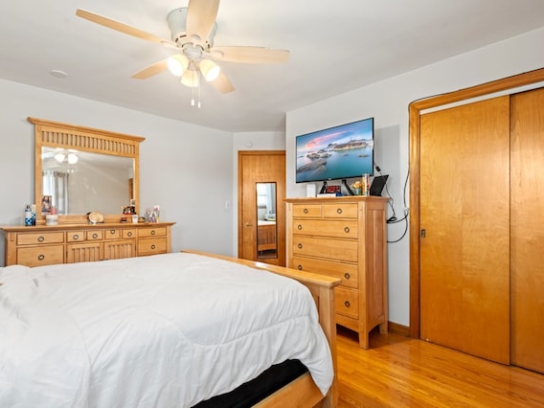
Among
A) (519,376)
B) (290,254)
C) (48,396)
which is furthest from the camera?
(290,254)

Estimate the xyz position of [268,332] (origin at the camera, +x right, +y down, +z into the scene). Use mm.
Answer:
(-16, 581, 1328)

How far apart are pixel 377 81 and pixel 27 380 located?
10.9ft

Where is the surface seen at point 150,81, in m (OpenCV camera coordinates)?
(-1.22, -1.23, 2.95)

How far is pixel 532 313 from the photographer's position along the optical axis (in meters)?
2.17

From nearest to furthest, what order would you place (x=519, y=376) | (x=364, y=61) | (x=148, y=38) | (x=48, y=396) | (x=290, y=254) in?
(x=48, y=396)
(x=148, y=38)
(x=519, y=376)
(x=364, y=61)
(x=290, y=254)

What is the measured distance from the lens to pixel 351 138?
2.97 metres

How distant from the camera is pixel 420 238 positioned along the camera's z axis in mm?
2729

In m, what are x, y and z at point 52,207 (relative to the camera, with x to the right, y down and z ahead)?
(-2.38, 0.04, 3.14)

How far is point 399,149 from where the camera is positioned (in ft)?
9.47

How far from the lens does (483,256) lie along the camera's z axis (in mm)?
2386

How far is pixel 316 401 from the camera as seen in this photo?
1.53 meters

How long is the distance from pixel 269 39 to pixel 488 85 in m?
1.77

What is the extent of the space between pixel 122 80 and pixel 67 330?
2723 millimetres

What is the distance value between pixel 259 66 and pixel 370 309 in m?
2.36

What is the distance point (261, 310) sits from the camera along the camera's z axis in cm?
132

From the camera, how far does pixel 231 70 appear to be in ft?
8.85

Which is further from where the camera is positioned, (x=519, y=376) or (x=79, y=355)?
(x=519, y=376)

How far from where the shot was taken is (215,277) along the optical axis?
1.67m

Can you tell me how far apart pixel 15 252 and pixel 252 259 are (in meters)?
3.05

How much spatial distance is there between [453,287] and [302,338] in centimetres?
175

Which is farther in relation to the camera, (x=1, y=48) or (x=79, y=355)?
(x=1, y=48)

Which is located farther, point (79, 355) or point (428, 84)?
point (428, 84)
